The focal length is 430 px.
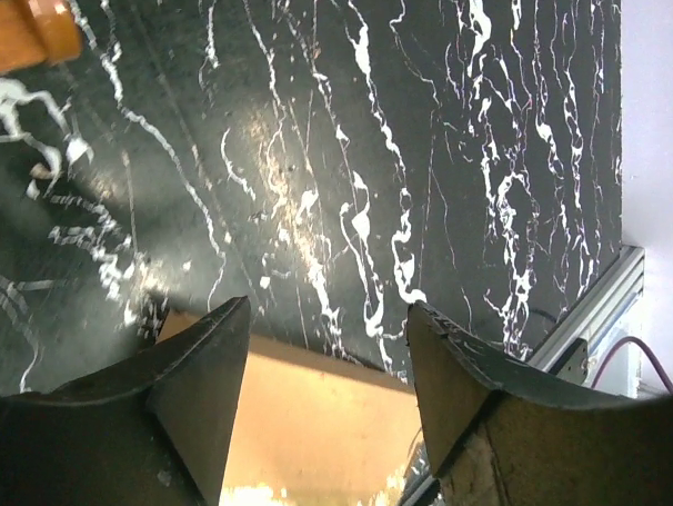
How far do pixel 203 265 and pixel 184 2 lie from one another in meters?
0.128

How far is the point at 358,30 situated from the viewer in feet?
0.874

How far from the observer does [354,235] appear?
0.966 ft

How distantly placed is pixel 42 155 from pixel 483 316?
14.49 inches

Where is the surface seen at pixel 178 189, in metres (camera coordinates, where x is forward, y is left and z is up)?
(0.216, 0.079, 0.032)

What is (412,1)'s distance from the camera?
0.289 m

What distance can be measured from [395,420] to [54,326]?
0.657 ft

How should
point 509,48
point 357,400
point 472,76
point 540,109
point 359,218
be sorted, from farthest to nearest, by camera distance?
point 540,109 → point 509,48 → point 472,76 → point 359,218 → point 357,400

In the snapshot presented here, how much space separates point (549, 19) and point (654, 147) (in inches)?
11.44

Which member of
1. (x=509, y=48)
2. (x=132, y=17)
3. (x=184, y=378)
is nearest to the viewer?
(x=184, y=378)

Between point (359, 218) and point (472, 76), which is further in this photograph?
point (472, 76)

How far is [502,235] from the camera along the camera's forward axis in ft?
1.343

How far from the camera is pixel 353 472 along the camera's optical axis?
260 mm

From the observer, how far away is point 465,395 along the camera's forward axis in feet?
0.288

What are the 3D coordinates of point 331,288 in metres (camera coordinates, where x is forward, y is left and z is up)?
(0.290, 0.003, -0.024)

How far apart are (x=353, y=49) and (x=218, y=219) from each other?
0.135 m

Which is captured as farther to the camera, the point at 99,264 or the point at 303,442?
the point at 303,442

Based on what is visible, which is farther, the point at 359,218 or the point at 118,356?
the point at 359,218

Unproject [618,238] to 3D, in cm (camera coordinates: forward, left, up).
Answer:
(59.2, -38.6, 2.0)

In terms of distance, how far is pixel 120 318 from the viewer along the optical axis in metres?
0.210

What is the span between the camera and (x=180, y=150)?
0.213m

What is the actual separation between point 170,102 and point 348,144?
4.43 inches

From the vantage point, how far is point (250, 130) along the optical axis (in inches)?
9.22
